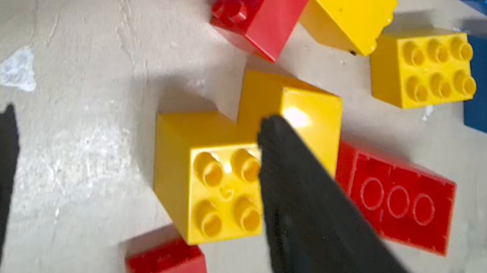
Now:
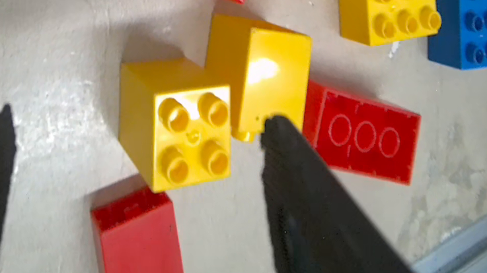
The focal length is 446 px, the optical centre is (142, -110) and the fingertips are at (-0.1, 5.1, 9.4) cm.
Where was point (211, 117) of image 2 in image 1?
[243, 173]
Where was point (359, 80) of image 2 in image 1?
[392, 143]
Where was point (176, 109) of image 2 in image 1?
[211, 163]
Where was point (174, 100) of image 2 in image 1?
[209, 154]
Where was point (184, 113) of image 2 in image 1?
[218, 168]
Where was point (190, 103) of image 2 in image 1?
[224, 158]
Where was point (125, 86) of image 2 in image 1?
[160, 137]
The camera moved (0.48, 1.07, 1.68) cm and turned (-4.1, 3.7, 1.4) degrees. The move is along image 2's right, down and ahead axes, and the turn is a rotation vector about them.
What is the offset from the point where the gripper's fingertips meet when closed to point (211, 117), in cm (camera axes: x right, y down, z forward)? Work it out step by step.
In image 1: (243, 173)
Lens distortion: small
Corrected for the turn = (243, 173) rotated by (4.1, -3.7, -1.4) degrees = (216, 125)
Shift in y = 125 − 117 = 8 px, too small to triangulate
Depth by eye ≈ 16.4 cm
Right of the camera ≈ 2.5 cm
Down from the camera ≈ 7.8 cm
From the fingertips = (right, down, depth) − fingertips = (2.5, 7.8, 16.4) − (-0.1, 5.1, 9.4) = (2.6, 2.7, 7.0) cm
Between the fingers? no
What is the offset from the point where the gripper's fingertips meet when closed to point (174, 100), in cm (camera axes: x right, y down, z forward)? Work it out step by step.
In image 1: (209, 154)
Lens distortion: small, but non-square pixels can throw off triangulation
Depth by eye ≈ 16.1 cm
Right of the camera ≈ 1.2 cm
Down from the camera ≈ 7.1 cm
From the fingertips = (right, down, depth) − fingertips = (1.2, 7.1, 16.1) − (-0.1, 5.1, 9.4) = (1.3, 2.0, 6.7) cm
Between the fingers? no
